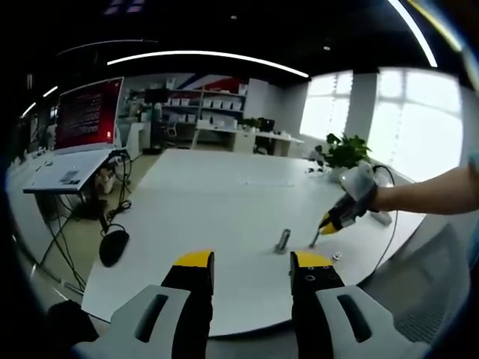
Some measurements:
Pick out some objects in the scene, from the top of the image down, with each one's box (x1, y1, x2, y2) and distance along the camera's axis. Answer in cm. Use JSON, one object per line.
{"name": "computer monitor", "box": [144, 88, 169, 104], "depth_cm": 297.5}
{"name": "green potted plant", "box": [238, 117, 260, 132], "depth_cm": 342.9}
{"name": "computer monitor", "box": [259, 117, 275, 132], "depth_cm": 383.4}
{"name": "white desk", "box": [126, 122, 150, 161], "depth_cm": 295.0}
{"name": "white desk", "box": [191, 123, 304, 158], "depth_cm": 310.7}
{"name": "green potted plant", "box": [315, 133, 370, 182], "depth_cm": 92.0}
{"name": "white desk", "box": [82, 150, 422, 336], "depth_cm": 54.5}
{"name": "metal cylinder", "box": [275, 229, 291, 254], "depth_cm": 37.1}

